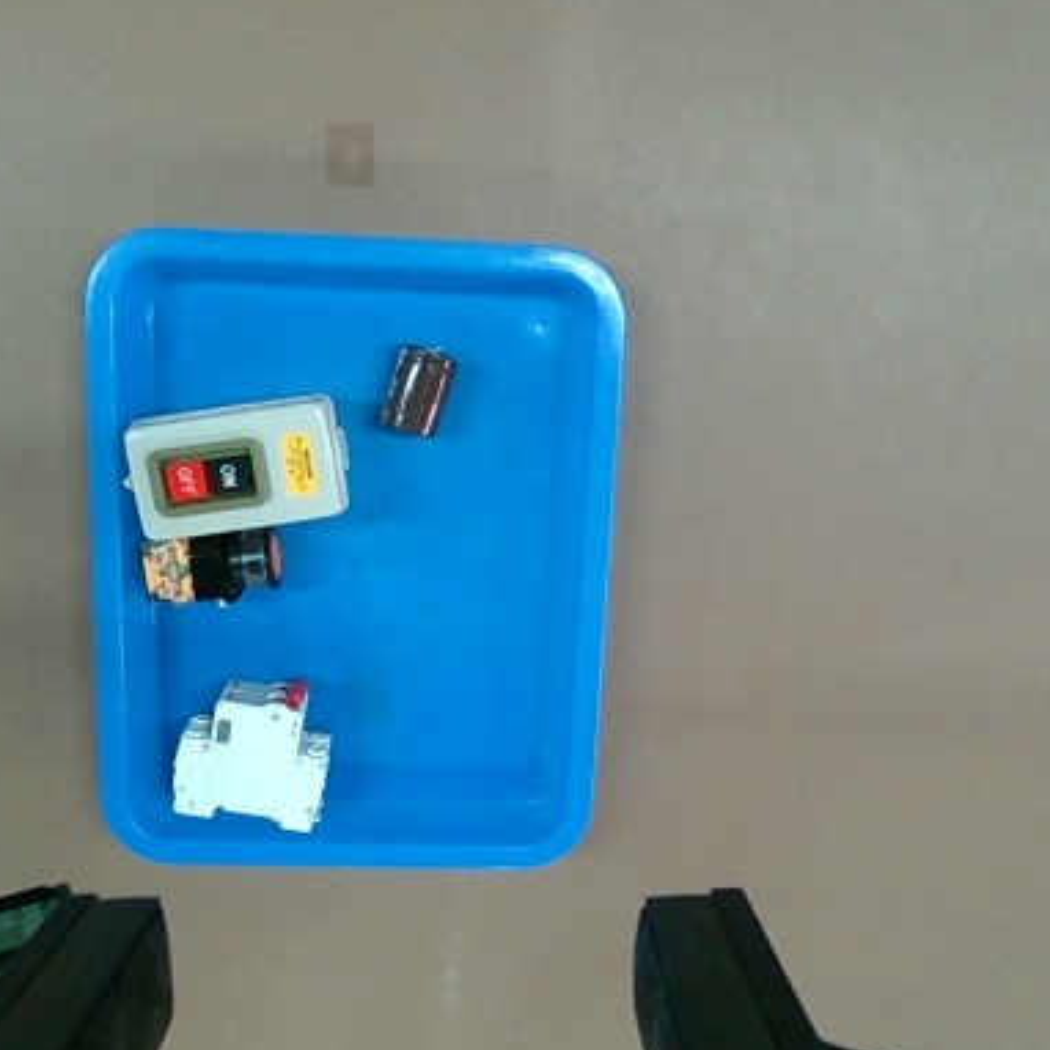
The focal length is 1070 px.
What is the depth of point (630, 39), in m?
0.525
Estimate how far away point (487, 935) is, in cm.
63.0
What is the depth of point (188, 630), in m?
0.579
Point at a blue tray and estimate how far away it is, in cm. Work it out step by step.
Pixel: (441, 611)
Edges: (349, 863), (357, 239)
Apparent size = √((357 - 349)² + (863 - 239)²) = 624 px
Actual size ≈ 33.0 cm
Distance = focal length × actual size / apparent size = 1070 × 33.0 / 624 = 56.6 cm
